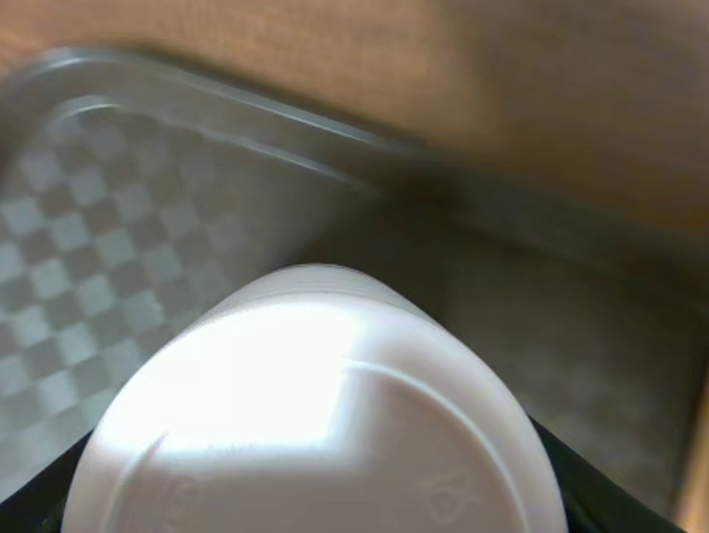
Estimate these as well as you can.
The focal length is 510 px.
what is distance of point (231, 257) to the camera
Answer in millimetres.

174 millimetres

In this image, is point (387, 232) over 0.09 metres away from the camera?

yes

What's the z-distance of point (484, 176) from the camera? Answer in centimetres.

18.4 centimetres

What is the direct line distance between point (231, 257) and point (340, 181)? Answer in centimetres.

4.7 centimetres

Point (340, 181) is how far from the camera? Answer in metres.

0.179 metres

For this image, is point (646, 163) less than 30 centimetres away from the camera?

yes

